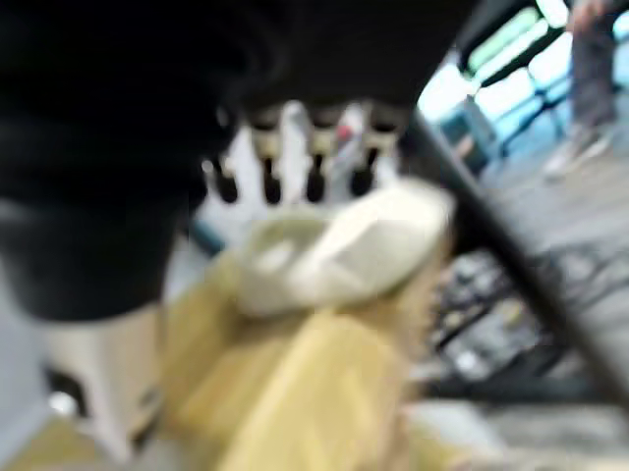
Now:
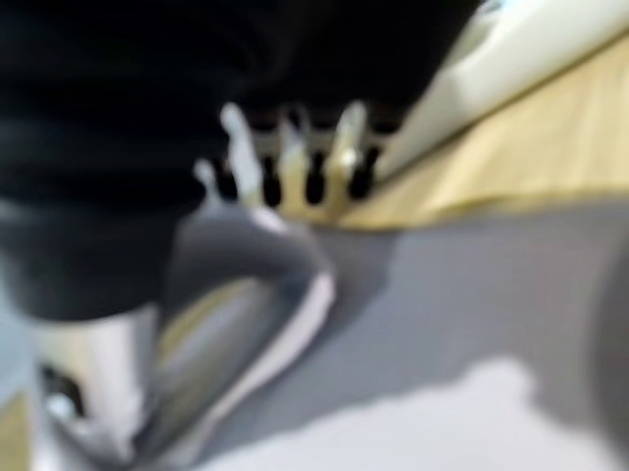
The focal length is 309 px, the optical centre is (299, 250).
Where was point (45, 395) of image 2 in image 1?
on the gripper
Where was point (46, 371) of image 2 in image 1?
on the gripper
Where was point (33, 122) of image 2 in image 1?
on the gripper
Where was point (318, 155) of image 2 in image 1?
on the gripper
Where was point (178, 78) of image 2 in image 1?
on the gripper
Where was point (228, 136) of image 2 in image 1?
on the gripper
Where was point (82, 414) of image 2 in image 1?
on the gripper
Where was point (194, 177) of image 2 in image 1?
on the gripper
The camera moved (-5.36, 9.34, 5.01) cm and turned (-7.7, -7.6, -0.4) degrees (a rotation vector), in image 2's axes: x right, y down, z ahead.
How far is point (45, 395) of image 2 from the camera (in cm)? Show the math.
Match in image 1: it moves with the camera, so can't triangulate
Depth ≈ 7.6 cm
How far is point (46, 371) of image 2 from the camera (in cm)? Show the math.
Match in image 1: it moves with the camera, so can't triangulate
Depth ≈ 7.4 cm
